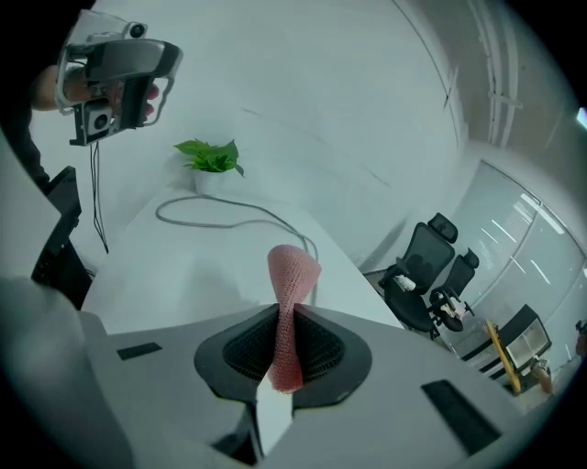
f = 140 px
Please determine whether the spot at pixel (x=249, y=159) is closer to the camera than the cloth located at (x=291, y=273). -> No
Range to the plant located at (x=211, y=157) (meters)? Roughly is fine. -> Its depth is about 0.33 m.
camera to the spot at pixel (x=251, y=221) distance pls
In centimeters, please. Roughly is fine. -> 39 cm, roughly.
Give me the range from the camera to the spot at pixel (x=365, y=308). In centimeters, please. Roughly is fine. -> Roughly 27 cm from the viewpoint.
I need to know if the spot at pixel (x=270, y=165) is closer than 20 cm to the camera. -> No
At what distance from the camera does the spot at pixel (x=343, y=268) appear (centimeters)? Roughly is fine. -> I'd say 37 cm.
